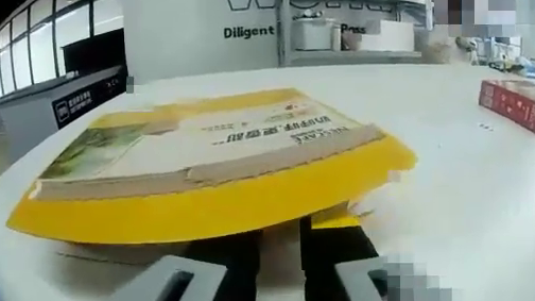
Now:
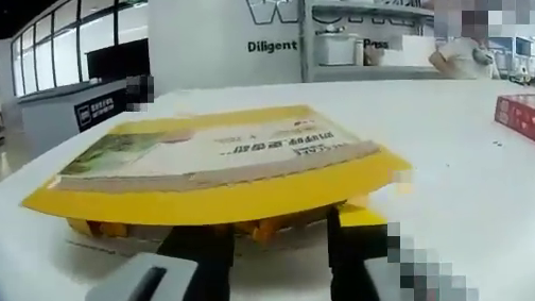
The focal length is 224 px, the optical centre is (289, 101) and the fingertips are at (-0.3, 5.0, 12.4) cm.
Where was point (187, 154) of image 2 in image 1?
[175, 146]
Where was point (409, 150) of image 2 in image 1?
[405, 134]
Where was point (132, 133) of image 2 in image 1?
[113, 126]
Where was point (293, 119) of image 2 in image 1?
[284, 103]
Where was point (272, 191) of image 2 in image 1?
[285, 187]
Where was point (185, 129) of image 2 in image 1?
[169, 118]
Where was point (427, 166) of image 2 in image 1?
[423, 149]
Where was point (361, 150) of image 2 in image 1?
[364, 135]
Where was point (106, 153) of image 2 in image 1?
[88, 150]
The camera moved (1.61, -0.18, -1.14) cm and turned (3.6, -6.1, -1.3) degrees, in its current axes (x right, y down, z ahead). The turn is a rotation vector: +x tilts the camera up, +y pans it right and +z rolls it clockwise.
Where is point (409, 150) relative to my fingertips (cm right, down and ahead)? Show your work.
Match in image 1: (405, 134)
Lens distortion: too large to triangulate
Depth by eye ≈ 24.9 cm
Right of the camera ≈ 15.2 cm
Down from the camera ≈ 6.1 cm
Offset = (right, down, depth) − fingertips = (15.2, 6.1, 24.9) − (-0.3, 5.0, 12.4) = (15.5, 1.1, 12.5) cm
Is that point where the fingertips would close? no
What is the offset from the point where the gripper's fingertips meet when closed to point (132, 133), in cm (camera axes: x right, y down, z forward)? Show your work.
Match in image 1: (113, 126)
Lens distortion: too large to triangulate
Depth by eye ≈ 19.2 cm
Right of the camera ≈ -16.6 cm
Down from the camera ≈ 3.3 cm
Offset = (right, down, depth) − fingertips = (-16.6, 3.3, 19.2) − (-0.3, 5.0, 12.4) = (-16.3, -1.7, 6.8) cm
Is that point where the fingertips would close? no
